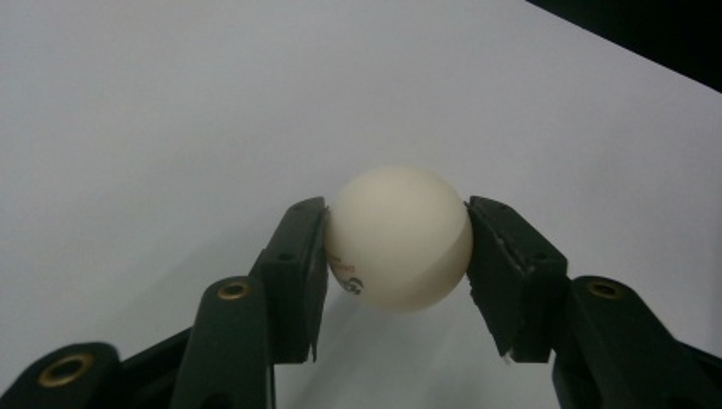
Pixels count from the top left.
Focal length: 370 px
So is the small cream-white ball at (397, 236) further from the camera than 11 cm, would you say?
no
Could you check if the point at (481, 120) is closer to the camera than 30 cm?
yes
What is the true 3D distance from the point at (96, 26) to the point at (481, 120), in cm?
approximately 22.3 cm
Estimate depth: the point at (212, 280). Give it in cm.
approximately 13.6 cm
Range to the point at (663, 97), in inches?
approximately 10.4 in
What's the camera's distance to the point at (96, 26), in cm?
approximately 20.3 cm
